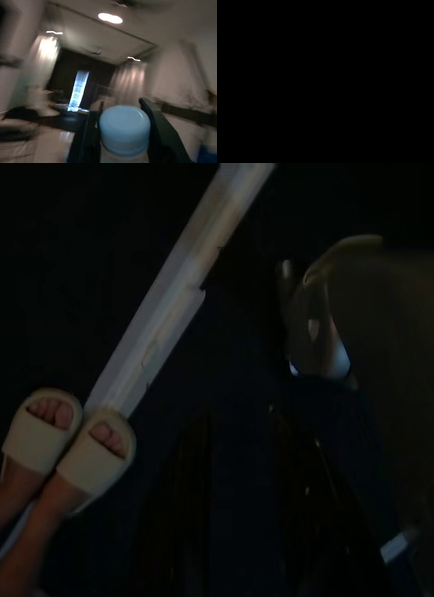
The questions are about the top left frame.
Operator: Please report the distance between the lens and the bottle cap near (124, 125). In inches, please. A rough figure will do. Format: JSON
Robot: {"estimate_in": 3}
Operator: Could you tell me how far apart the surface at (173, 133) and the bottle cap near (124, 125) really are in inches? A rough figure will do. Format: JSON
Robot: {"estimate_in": 1}
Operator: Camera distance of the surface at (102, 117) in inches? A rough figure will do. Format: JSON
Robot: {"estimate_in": 3}
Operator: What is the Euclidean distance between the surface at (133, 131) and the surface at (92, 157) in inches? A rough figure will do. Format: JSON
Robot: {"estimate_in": 1}
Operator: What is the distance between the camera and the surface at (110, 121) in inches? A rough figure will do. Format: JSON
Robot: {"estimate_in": 3}
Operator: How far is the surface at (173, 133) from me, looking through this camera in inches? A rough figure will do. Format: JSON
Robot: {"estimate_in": 3}
